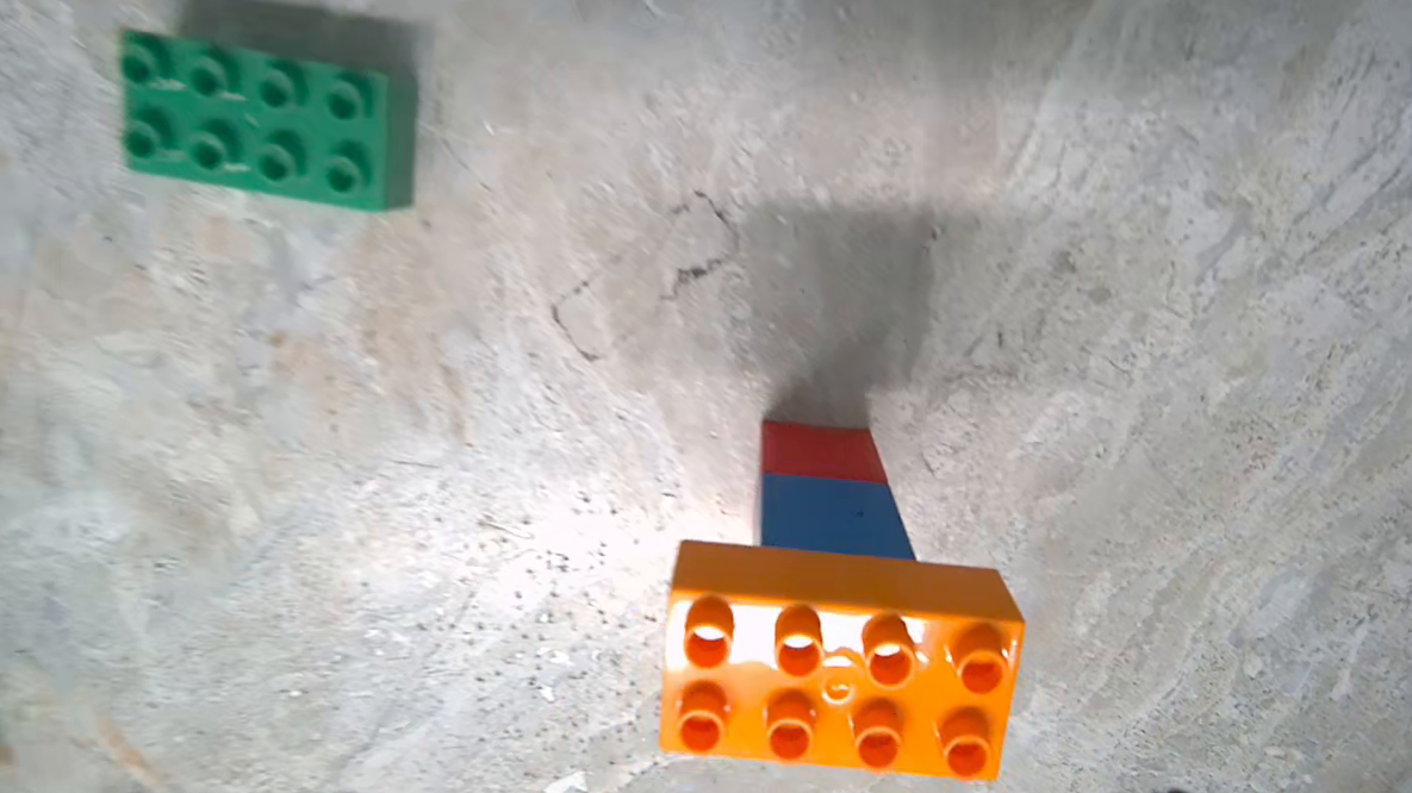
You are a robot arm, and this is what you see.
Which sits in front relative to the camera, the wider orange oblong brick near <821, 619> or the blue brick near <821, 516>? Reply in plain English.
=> Looks like the wider orange oblong brick.
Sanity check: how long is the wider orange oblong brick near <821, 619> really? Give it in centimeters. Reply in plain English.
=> 6 centimetres, roughly.
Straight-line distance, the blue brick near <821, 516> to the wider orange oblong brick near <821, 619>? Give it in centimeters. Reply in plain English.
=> Just about 4 centimetres.
